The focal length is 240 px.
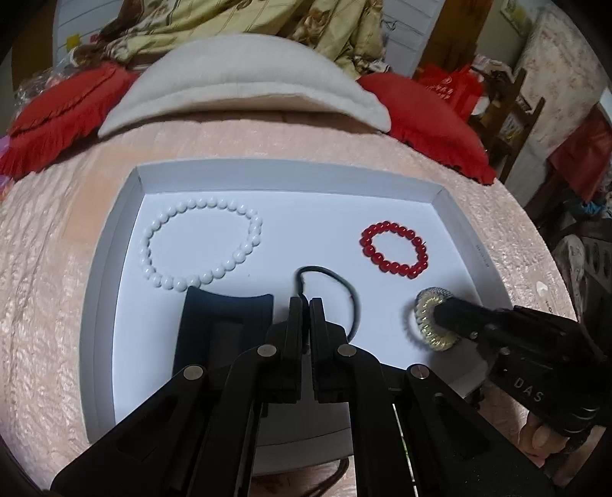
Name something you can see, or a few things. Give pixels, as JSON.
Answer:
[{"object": "white bead bracelet", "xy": [199, 245]}, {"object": "red bead bracelet", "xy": [394, 249]}]

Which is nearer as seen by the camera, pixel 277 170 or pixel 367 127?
pixel 277 170

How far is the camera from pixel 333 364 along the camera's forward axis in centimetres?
7.6

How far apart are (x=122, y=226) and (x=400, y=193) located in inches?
10.84

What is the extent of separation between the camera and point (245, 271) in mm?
161

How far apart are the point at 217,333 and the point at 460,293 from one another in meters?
0.22

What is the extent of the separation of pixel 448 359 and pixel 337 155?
0.26 m

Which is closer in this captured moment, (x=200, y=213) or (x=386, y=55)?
(x=200, y=213)

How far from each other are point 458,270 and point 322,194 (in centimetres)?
16.7

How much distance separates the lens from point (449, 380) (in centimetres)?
14.1

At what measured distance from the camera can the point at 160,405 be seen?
4.7 cm

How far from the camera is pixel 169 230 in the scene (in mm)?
164

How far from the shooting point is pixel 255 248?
0.17 metres

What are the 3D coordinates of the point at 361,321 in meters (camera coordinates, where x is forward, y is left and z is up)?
(0.158, -0.041, -0.050)

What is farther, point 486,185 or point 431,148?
point 486,185

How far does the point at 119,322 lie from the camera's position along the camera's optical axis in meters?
0.12

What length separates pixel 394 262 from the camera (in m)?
0.19

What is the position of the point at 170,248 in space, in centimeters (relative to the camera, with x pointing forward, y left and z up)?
(15.6, 9.9, 0.2)
